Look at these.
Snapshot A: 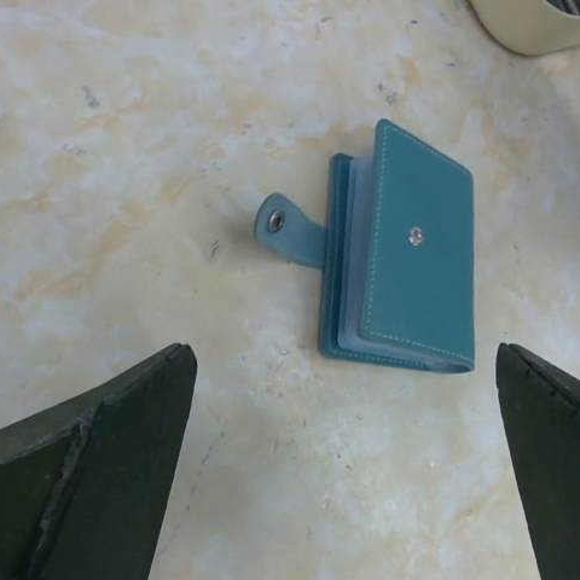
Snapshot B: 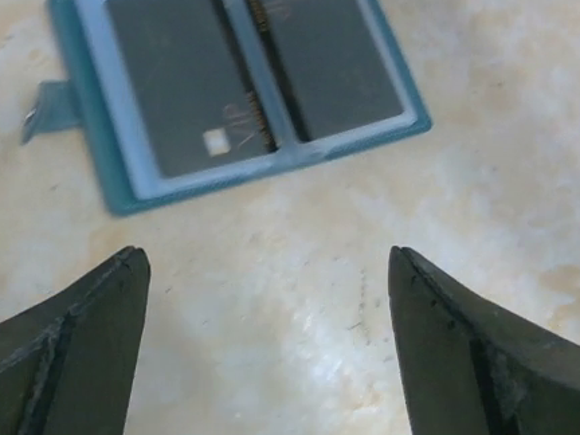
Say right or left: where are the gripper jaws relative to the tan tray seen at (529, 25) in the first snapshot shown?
Left
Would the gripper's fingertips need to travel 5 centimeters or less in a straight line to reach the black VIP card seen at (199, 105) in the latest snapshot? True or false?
False
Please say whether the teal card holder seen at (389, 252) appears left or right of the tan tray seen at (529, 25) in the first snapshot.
Left
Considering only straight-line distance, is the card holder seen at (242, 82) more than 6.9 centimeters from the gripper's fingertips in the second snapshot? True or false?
True
